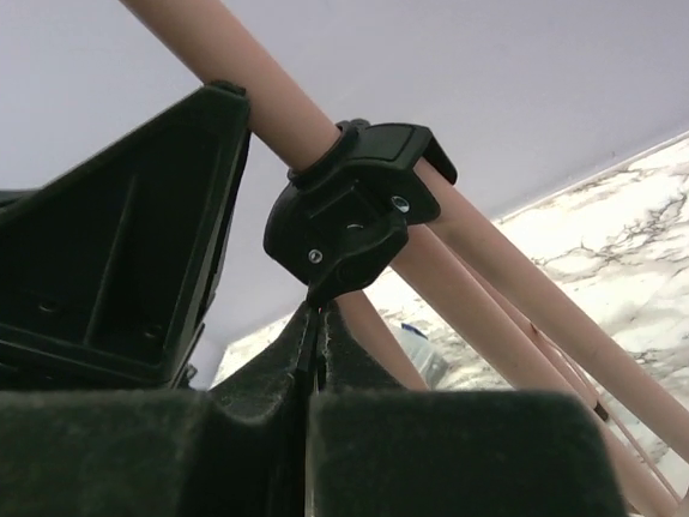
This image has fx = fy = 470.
What's the distance from my viewpoint to the point at <86, 221>? Tell me briefly. Maybe 129 millimetres.
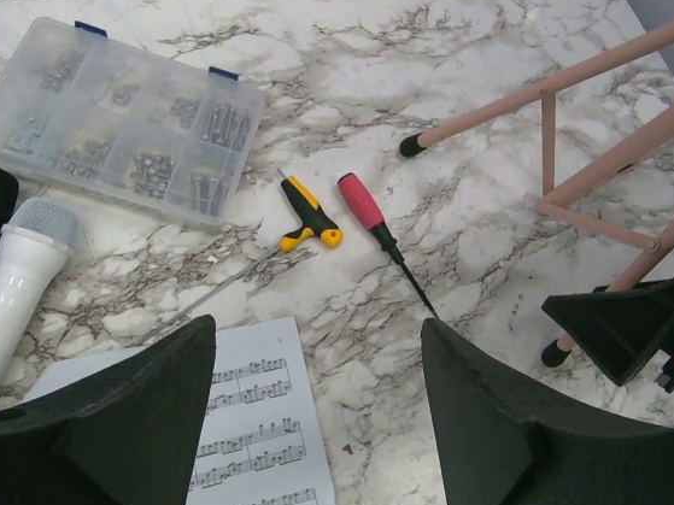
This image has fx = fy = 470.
What's the distance from my viewpoint to the point at <450, 414>? Tell me briefly. Maybe 111 millimetres.
